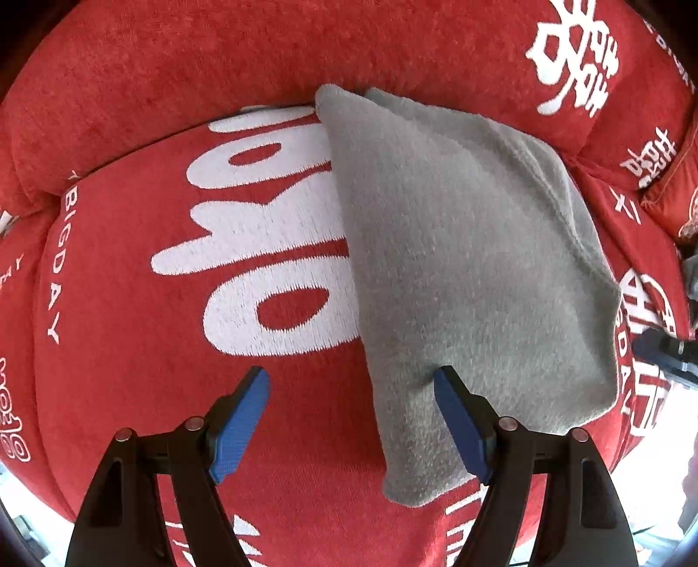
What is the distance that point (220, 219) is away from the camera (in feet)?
0.558

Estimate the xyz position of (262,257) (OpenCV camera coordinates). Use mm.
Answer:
(-56, -25, 164)

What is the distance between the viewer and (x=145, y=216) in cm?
16.3

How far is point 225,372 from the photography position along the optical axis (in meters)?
0.144

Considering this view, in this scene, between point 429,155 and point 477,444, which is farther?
point 429,155

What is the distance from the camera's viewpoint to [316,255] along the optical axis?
0.547 feet

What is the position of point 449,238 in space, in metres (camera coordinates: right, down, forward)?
(0.053, -0.031, 0.136)

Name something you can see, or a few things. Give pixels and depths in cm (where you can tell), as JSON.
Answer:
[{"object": "red pillow", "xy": [680, 201]}, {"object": "red sofa seat cushion", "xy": [130, 305], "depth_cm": 14.7}, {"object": "folded grey garment", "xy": [471, 271], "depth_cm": 13.3}, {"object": "red sofa backrest", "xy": [261, 57]}]

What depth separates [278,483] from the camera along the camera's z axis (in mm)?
131

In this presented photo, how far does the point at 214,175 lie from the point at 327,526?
0.271 meters

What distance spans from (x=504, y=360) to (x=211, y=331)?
0.557 feet

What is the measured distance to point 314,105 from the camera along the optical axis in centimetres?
20.9

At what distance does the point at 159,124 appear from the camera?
16.1cm

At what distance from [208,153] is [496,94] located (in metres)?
0.272

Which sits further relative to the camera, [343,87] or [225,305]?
[343,87]

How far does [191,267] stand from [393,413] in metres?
0.153

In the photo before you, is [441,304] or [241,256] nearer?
[441,304]

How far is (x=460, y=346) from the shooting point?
0.402 feet
